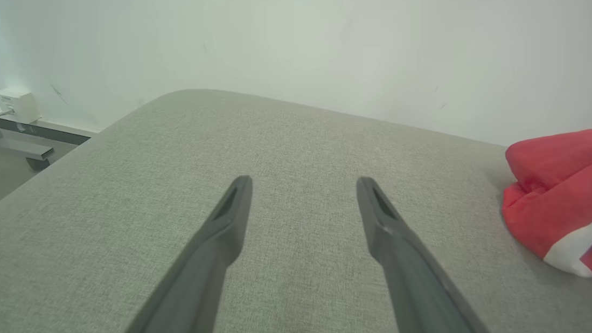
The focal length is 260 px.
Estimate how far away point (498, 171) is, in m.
0.356
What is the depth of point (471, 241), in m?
0.240
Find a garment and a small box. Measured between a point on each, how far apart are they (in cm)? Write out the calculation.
Garment: pixel (570, 205), depth ≈ 21.2 cm
Small box: pixel (15, 99), depth ≈ 71.3 cm
Difference across the image ≈ 108.1 cm
Depth difference = 71.3 - 21.2 = 50.1 cm
Distance = √(difference across the image² + depth difference²) = √(108.1² + 50.1²) = 119.1 cm
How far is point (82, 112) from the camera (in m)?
0.746
